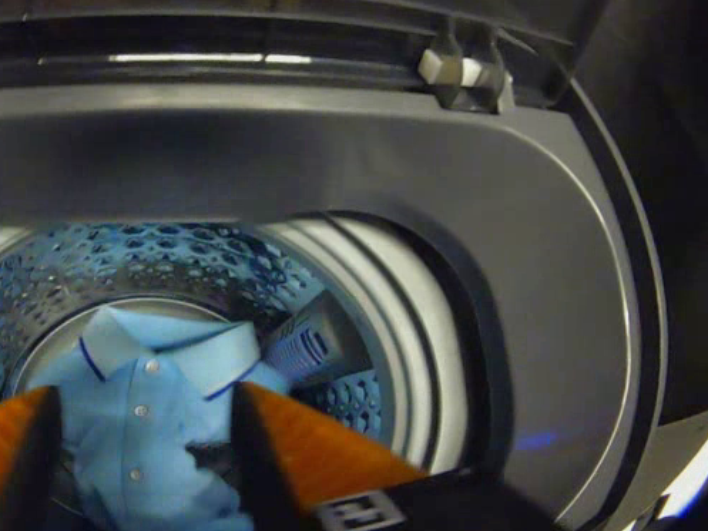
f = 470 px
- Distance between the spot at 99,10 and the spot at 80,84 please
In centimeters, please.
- The estimated distance from the spot at 80,84 to the spot at 99,10 is 2.9 centimetres.
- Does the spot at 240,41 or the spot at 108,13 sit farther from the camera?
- As for the spot at 240,41 and the spot at 108,13, the farther away is the spot at 240,41.
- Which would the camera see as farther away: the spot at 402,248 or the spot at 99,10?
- Of the spot at 402,248 and the spot at 99,10, the more distant from the viewpoint is the spot at 402,248.
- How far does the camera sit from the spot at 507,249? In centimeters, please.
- From the viewpoint of this photo, the spot at 507,249 is 21.4 centimetres away.
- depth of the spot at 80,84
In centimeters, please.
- Relative to the camera, the spot at 80,84 sits at a depth of 11.5 centimetres.
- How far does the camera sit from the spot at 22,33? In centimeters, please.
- Seen from the camera, the spot at 22,33 lies at a depth of 9.8 centimetres.
